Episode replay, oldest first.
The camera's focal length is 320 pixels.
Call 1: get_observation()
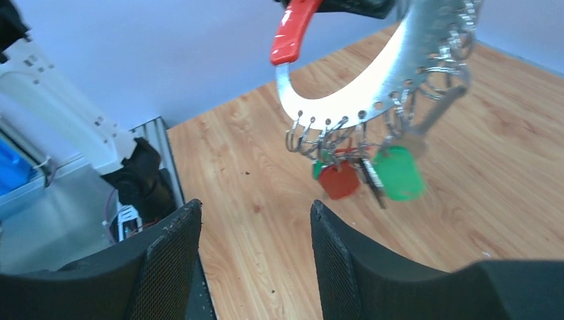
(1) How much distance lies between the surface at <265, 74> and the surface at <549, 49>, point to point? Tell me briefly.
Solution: Close to 59.5 cm.
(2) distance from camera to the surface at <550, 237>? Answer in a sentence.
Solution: I'd say 41.2 cm.
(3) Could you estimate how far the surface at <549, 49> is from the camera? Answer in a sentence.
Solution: The surface at <549, 49> sits about 61.5 cm away.
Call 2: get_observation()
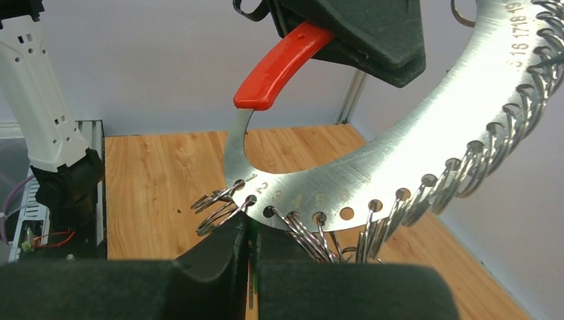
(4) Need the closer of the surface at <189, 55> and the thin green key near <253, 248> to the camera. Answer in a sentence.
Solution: It looks like the thin green key near <253, 248> is nearer.
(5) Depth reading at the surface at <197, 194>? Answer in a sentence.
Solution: That's 66.1 cm.
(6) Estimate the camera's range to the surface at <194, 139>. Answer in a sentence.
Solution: I'd say 80.3 cm.
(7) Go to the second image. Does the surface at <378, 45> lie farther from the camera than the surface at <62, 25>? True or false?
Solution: False.
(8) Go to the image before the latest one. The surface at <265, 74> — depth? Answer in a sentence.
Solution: I'd estimate 86.0 cm.
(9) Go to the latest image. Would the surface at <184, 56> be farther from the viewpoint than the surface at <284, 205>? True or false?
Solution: True.
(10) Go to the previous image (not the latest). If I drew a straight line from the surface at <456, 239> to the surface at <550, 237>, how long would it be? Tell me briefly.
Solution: Looks like 10.7 cm.
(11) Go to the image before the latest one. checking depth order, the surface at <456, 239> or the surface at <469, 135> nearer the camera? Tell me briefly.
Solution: The surface at <456, 239>, it seems.
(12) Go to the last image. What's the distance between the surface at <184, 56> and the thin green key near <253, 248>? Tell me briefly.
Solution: About 75.2 cm apart.
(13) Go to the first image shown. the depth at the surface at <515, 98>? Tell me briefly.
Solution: 58.3 cm, roughly.
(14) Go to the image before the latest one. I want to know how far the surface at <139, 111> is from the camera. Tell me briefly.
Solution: Around 78.9 cm.
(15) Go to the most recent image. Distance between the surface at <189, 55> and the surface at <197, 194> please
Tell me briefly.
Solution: 33.7 cm or so.
